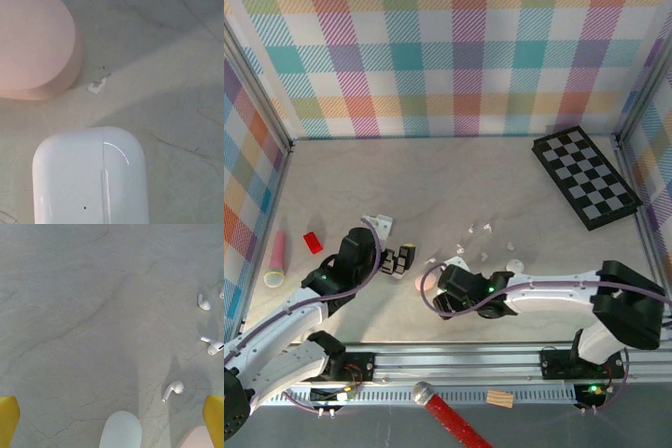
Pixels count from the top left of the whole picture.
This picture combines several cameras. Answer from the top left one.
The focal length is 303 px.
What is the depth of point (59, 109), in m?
0.133
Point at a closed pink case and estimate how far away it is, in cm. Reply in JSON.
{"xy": [2, 40], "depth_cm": 11.3}
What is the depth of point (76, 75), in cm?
12.8
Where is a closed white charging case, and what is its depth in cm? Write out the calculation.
Position in the image: (92, 203)
Edge pixels: (34, 210), (148, 202)
Span in the image = √((148 - 34)² + (210 - 202)²) = 114 px
Physical span ≈ 4.2 cm
Depth = focal length · physical span / span in the image = 303 · 4.2 / 114 = 11.2 cm
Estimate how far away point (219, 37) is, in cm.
12.7
